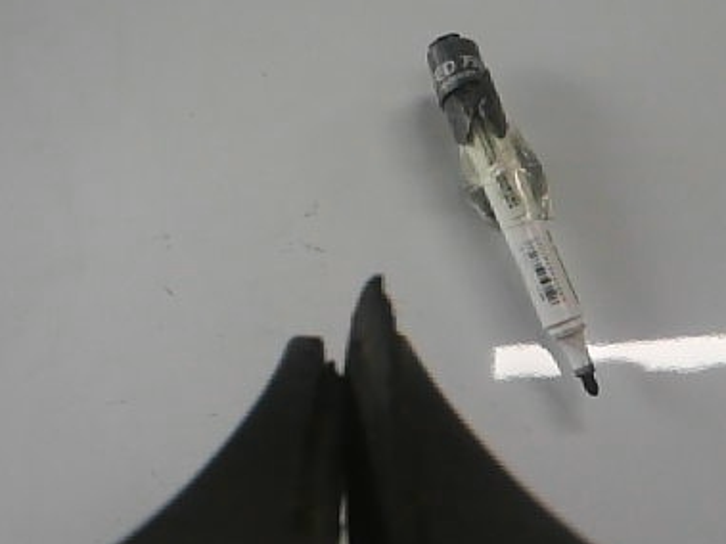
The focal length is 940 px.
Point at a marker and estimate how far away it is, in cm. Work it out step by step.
Position in the image: (500, 171)
Opposite edges: (432, 44), (585, 333)
Apparent size = √((585 − 432)² + (333 − 44)²) = 327 px
Physical size ≈ 11.6 cm
Depth = focal length × physical size / apparent size = 940 × 11.6 / 327 = 33.3 cm
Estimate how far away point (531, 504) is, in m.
0.081
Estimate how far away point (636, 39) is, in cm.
36.3
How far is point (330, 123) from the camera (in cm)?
36.7
